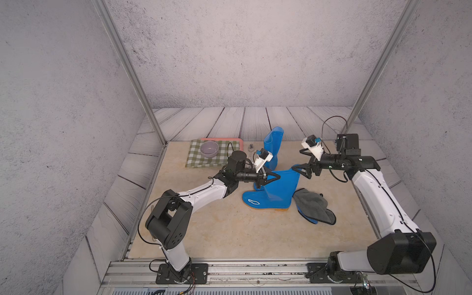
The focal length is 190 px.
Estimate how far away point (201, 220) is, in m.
0.89
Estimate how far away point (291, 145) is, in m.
1.21
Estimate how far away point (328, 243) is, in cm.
82.6
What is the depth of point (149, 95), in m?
1.01
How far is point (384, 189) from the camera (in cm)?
48.0
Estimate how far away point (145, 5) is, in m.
0.72
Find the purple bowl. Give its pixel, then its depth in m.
(208, 149), 1.142 m
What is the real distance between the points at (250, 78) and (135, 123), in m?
0.64
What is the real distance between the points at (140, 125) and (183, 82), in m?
0.33
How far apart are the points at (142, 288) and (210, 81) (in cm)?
95.6
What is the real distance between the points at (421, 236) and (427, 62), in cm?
64.7
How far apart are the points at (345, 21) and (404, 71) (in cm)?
32.0
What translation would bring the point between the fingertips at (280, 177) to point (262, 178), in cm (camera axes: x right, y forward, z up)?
-7.9, -5.6, 0.5
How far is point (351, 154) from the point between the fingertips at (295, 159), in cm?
20.8
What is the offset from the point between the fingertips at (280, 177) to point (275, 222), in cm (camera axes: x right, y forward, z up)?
0.7, 12.7, -23.0
